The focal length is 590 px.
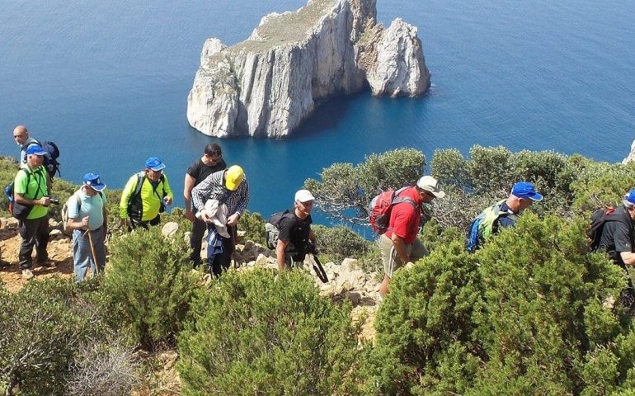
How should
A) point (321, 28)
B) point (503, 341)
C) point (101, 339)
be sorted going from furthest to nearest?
1. point (321, 28)
2. point (101, 339)
3. point (503, 341)

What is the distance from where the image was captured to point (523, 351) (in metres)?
4.34

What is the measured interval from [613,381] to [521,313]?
0.72m

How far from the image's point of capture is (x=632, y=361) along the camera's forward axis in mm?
3877

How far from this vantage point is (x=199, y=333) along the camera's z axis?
16.3 feet

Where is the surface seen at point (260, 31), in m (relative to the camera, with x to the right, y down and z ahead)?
(-6.81, -19.75, 69.81)

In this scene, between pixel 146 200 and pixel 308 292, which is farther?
pixel 146 200

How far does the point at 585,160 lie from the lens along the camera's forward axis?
1858 cm

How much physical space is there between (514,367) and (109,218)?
30.1 feet

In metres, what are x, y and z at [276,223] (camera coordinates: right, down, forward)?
(-0.46, 0.29, 6.64)

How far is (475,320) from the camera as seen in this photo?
15.3ft

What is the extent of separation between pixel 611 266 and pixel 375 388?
1.97 meters

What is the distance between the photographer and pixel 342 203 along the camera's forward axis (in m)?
21.3

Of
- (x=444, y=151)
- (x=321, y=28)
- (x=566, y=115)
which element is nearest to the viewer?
(x=444, y=151)

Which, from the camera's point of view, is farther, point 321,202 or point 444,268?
point 321,202

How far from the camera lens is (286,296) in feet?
16.4

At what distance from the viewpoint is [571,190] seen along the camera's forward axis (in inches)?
637

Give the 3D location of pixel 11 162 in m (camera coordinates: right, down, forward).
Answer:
(-13.86, -1.62, 26.58)

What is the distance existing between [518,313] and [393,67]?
70.2 meters

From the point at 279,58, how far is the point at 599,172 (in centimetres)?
5335

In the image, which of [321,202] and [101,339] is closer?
[101,339]

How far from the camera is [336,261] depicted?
15.4 m

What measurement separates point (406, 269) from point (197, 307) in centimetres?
205
